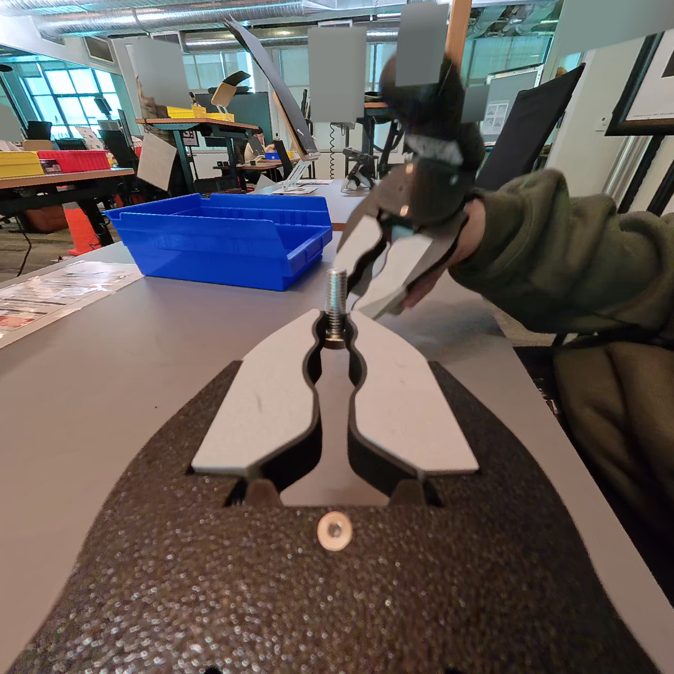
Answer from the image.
Could you check if the silver threaded bolt at (336, 291) is closer to the camera than 0.08 metres? (Y/N) Answer: N
Could you check if the blue plastic bin at (226, 237) is closer to the camera than 0.8 metres? (Y/N) Answer: Y
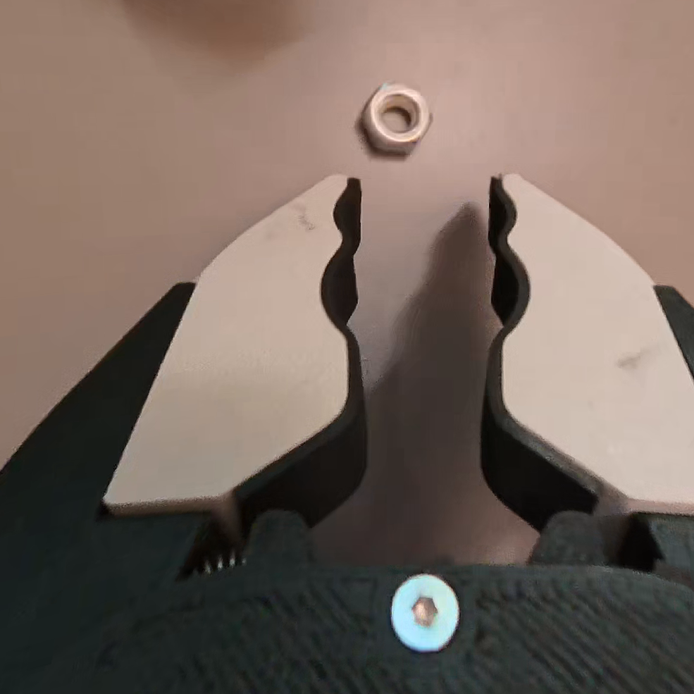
Could you check if the small silver hex nut at (397, 122) is closer to the camera than 0.4 metres? (Y/N) Answer: Y
Could you check if the spot at pixel (394, 160) is closer to the camera than 0.2 metres? (Y/N) Answer: Y
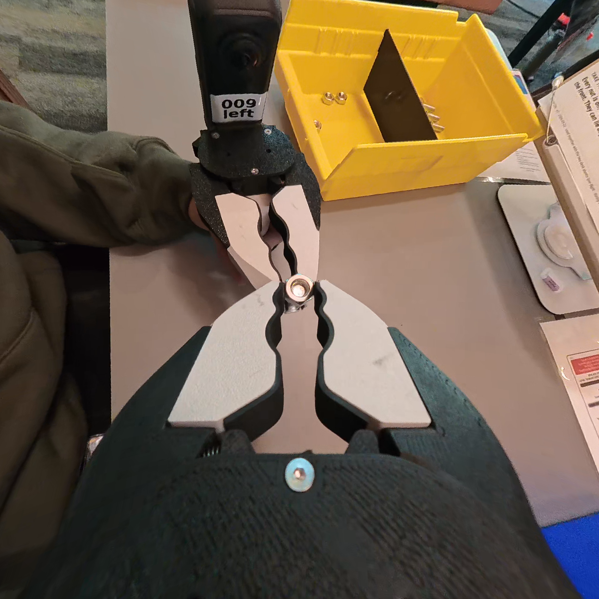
Could you check if the yellow bin at (421, 162) is closer to the camera than 0.2 metres? (Y/N) Answer: N
Could you check if the green sleeve at (97, 181) is closer to the camera than 0.3 metres? (Y/N) Answer: Y
